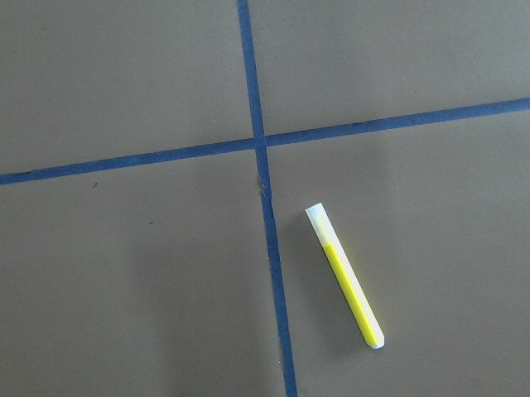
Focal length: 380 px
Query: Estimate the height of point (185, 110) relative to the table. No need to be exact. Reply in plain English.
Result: Measured up from the table, point (185, 110) is at 0.00 m.
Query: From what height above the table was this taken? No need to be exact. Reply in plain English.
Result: The camera is 0.35 m above the table.
